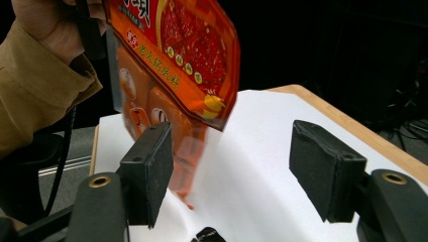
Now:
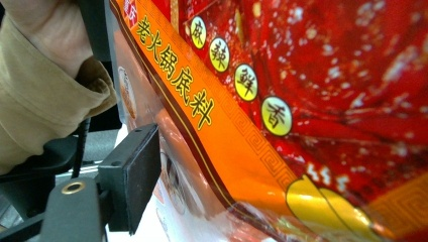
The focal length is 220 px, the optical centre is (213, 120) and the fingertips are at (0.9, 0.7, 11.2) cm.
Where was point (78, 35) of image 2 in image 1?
[74, 42]
